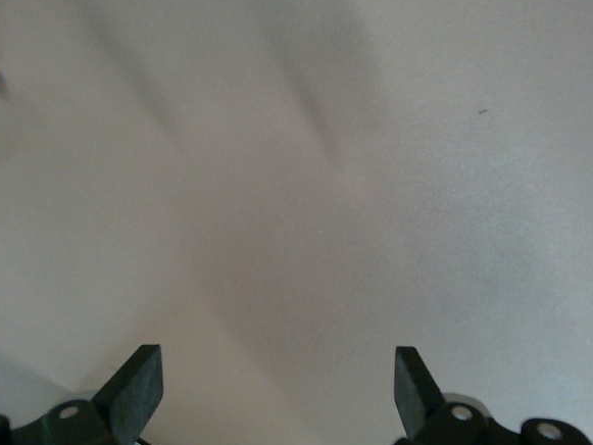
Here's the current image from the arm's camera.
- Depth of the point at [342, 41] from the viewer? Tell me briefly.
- 21.2 centimeters from the camera.
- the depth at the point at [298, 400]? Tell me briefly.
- The depth is 35.5 centimeters.
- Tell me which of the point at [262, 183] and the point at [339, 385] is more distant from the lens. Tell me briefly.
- It would be the point at [339, 385].
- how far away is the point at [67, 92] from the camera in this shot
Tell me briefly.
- It's about 25.5 centimeters away.
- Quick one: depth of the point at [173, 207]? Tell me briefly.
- The depth is 28.2 centimeters.
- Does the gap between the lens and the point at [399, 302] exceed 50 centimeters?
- No
